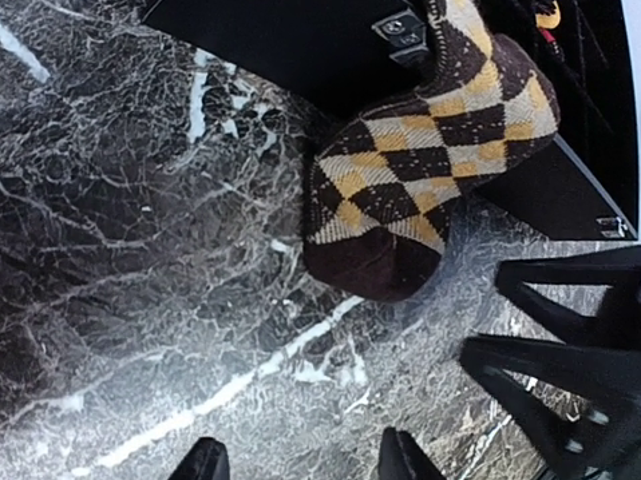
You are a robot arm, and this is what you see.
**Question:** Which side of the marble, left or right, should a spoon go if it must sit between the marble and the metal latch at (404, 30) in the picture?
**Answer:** right

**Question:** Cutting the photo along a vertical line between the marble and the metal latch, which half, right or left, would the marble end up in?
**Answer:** left

